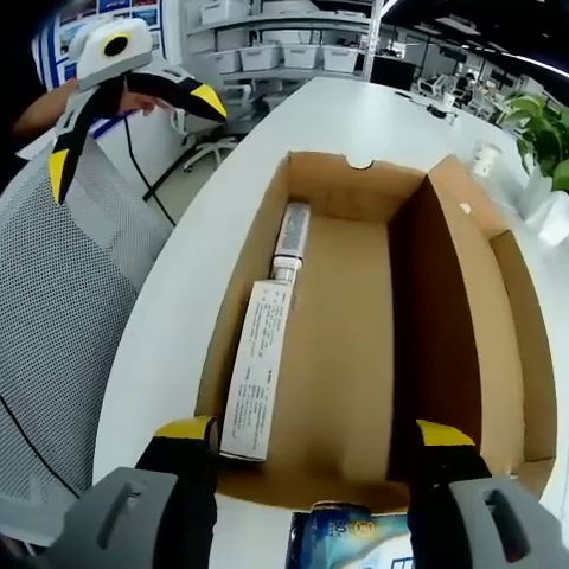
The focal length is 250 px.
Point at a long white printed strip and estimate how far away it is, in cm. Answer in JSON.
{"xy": [257, 369], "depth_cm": 14.1}
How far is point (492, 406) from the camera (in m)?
0.117
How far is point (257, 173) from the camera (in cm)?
35.0
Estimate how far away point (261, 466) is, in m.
0.164
